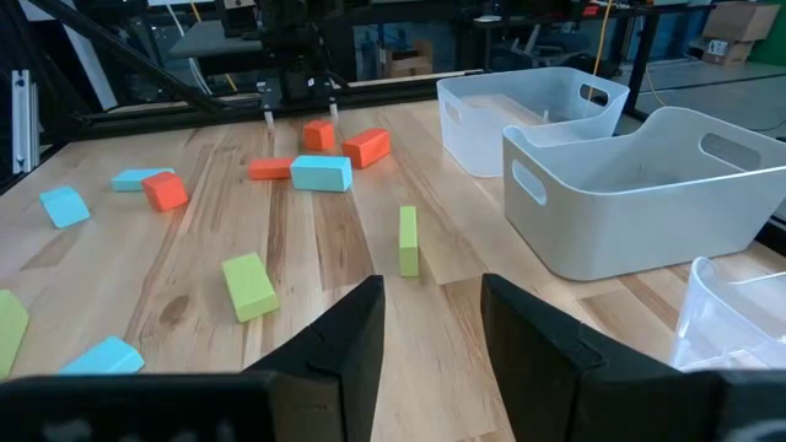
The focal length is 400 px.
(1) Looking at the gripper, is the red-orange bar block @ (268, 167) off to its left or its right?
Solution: Left, I think.
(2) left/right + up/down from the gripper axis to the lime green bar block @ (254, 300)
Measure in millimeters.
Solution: Move 115 millimeters left and 96 millimeters down.
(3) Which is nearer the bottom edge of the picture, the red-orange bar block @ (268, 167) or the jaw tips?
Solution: The jaw tips are closer to the bottom edge than the red-orange bar block @ (268, 167).
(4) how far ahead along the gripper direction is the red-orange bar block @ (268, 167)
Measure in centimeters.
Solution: 37.1 centimeters more.
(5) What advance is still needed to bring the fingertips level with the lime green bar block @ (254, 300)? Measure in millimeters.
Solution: The lime green bar block @ (254, 300): 151 millimeters.
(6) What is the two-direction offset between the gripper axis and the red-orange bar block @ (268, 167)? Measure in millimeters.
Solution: Go 169 millimeters left and 50 millimeters down.
